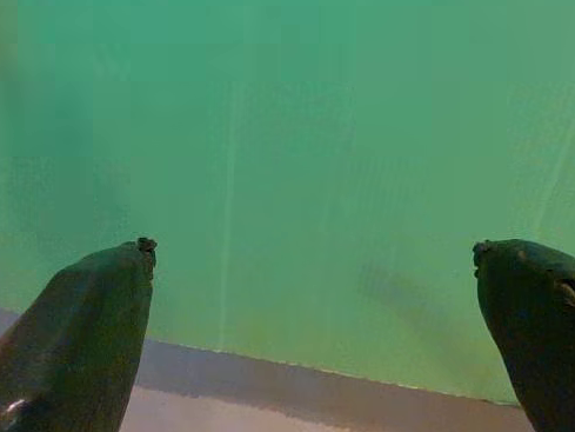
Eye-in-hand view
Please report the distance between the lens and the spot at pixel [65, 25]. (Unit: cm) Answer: About 18.8 cm.
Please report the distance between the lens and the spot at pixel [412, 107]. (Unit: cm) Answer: About 18.3 cm.
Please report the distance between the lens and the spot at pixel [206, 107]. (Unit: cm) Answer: About 19.4 cm.
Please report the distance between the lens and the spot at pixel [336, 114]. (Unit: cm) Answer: About 18.8 cm.
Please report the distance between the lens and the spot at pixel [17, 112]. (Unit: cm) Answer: About 20.7 cm.
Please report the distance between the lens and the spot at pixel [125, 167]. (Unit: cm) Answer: About 21.0 cm.
